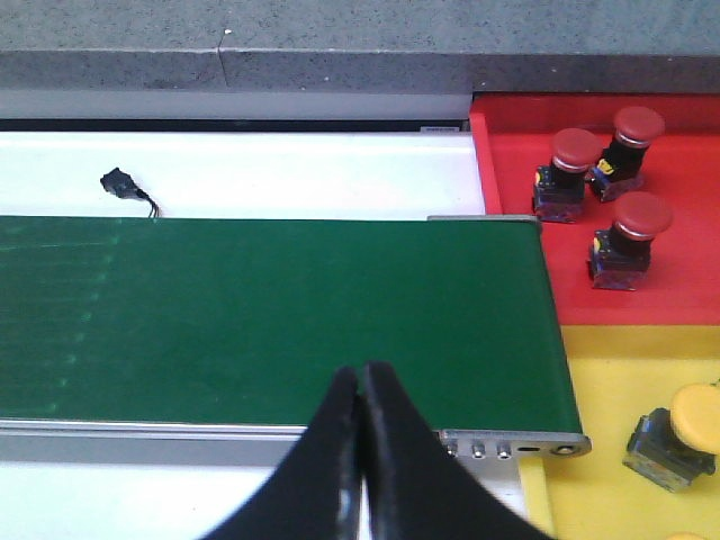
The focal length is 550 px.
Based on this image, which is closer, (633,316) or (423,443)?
(423,443)

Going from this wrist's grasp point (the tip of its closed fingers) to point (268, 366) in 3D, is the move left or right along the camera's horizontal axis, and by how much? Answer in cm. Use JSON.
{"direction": "left", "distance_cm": 5.4}

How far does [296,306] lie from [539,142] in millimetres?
317

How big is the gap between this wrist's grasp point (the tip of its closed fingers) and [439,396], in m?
0.205

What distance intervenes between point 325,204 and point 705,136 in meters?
0.369

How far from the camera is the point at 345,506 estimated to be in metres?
0.068

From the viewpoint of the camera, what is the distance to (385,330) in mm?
338

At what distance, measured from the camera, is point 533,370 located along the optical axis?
31.9 centimetres

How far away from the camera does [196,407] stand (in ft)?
1.011

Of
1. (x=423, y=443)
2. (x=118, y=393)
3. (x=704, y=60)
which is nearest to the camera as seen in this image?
(x=423, y=443)

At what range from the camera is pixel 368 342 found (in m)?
0.332

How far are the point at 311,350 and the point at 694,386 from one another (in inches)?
8.35

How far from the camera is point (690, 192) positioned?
0.492 m

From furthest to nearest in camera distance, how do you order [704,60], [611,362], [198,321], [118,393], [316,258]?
[704,60]
[611,362]
[316,258]
[198,321]
[118,393]

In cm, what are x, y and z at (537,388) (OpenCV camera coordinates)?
(10.1, 7.4, 31.3)

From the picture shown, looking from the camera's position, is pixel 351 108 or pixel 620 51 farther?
pixel 351 108

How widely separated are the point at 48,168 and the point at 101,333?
26.8 cm

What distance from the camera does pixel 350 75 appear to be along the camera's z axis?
48.7cm

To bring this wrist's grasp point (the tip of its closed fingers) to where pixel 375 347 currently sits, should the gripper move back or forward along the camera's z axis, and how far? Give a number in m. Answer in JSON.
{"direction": "forward", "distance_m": 0.214}

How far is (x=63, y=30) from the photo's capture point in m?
0.491

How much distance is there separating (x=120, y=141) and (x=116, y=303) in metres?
0.257

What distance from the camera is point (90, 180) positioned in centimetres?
51.8

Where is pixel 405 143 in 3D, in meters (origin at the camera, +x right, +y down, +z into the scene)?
(0.048, -0.111, 0.541)

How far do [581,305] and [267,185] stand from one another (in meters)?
0.287

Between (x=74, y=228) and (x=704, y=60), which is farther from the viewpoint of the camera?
(x=704, y=60)

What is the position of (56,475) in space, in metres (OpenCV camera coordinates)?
(-0.190, 0.138, 0.354)

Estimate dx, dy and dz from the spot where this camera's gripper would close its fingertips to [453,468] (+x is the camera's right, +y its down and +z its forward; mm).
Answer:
(10, -3, -40)
